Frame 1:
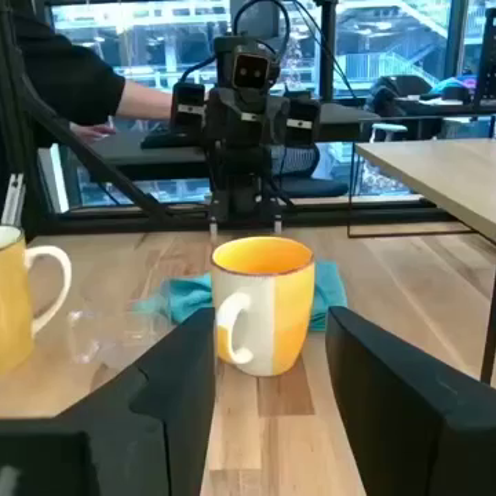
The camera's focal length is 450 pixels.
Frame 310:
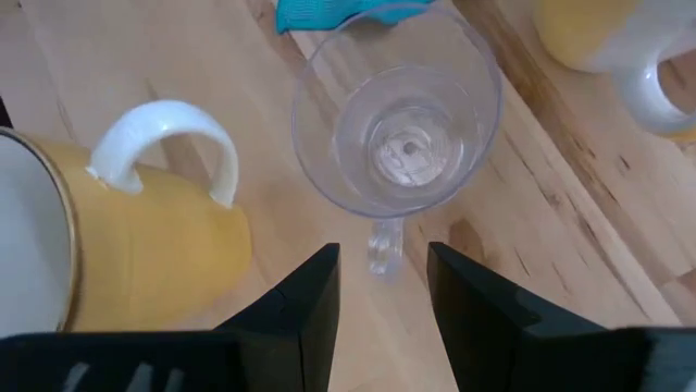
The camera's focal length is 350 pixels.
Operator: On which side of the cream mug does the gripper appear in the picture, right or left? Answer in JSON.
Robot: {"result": "right"}
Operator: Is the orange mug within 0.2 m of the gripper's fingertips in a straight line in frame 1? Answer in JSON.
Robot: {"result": false}
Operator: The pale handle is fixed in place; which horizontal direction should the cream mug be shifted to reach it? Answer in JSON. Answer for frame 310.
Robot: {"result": "right"}
